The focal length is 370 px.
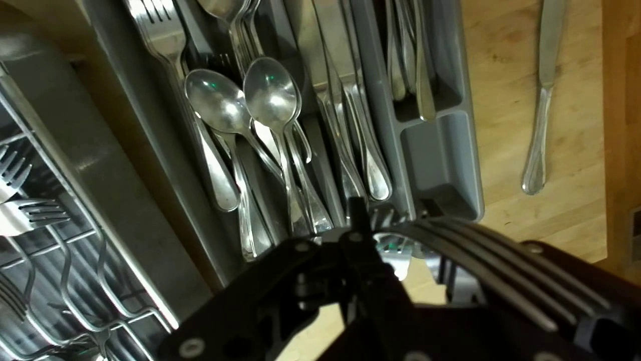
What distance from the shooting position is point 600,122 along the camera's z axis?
386 mm

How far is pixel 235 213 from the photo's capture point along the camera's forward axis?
1.142 ft

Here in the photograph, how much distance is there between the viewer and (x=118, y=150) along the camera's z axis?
279mm

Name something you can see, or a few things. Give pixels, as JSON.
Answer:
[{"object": "fork", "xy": [395, 246]}]

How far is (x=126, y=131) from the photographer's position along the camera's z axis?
0.981 ft

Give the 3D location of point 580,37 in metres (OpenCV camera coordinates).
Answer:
(0.242, -0.136, 0.347)

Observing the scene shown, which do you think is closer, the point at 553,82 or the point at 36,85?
the point at 36,85

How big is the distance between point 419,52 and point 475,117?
107 millimetres

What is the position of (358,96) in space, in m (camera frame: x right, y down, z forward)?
(0.029, -0.072, 0.308)

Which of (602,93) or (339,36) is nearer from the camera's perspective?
(339,36)

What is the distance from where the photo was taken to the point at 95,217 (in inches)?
8.82

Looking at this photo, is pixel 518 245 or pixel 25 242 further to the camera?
pixel 25 242

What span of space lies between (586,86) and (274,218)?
13.20 inches

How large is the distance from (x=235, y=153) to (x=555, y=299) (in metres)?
0.27

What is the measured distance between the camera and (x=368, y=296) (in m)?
0.09

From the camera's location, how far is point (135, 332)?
332 millimetres

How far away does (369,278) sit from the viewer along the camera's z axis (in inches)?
3.80

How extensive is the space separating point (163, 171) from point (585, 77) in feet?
1.34
